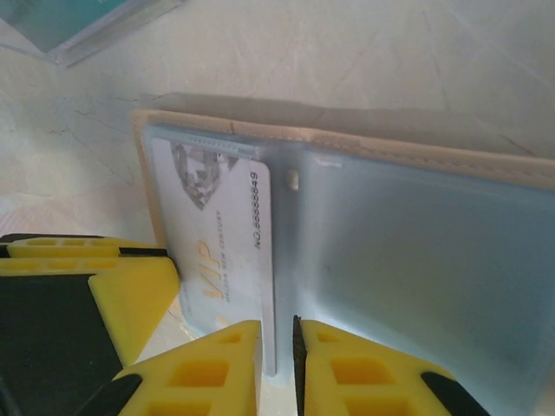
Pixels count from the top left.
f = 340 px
From the camera, how far is pixel (484,309)?
[A] 16cm
[B] 9cm
B
How far back from the lens is the white card at (227,234)?
[A] 12cm
[B] 22cm
A
Along the viewing direction, how far away is pixel (440,115)?
[A] 26cm
[B] 8cm
[C] 14cm
B
Checking: how far is pixel (185,295) from my camera right now?
[A] 3cm
[B] 15cm
[C] 31cm
[D] 7cm
B
Distance between the white card at (227,234) and pixel (266,30) please
[A] 11cm
[B] 6cm
B
For this image, determine the depth of pixel (400,26).
[A] 13cm
[B] 4cm
[C] 8cm
C
At what distance from the camera does pixel (69,255) appear?
[A] 28cm
[B] 14cm
[C] 7cm
B
